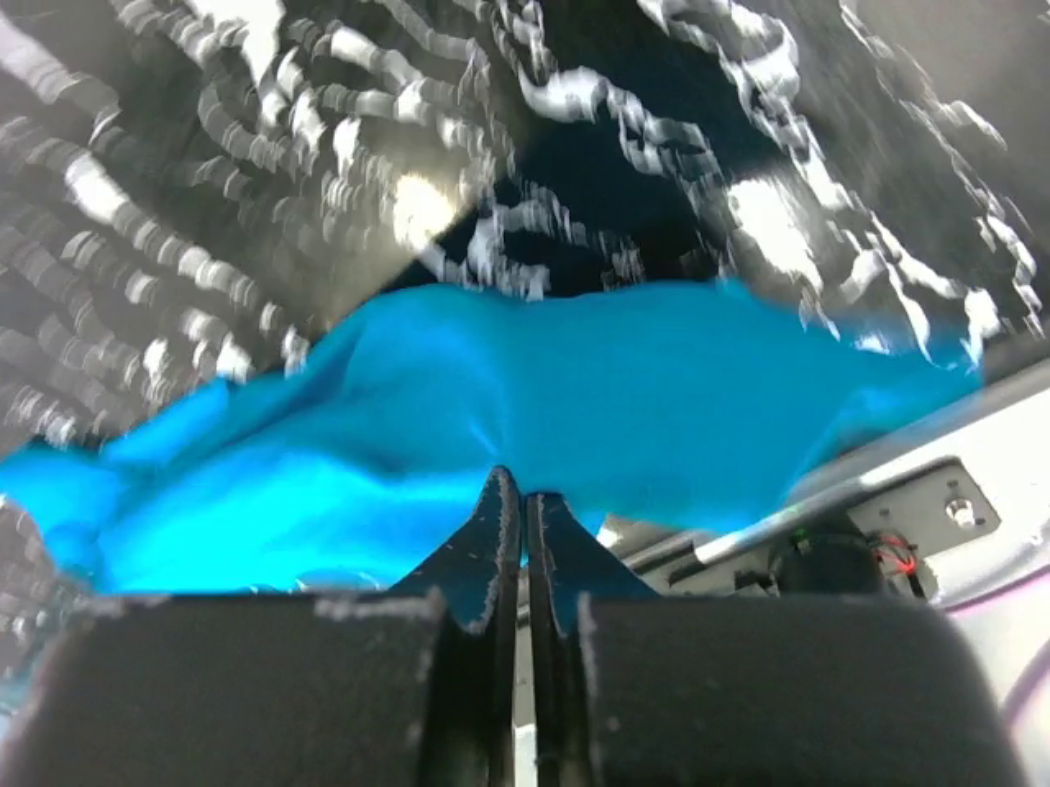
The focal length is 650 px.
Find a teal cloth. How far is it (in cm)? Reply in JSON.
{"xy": [658, 402], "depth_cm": 30.4}
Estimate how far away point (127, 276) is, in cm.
34.0
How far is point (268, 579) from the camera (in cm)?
37.4
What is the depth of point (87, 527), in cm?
44.1
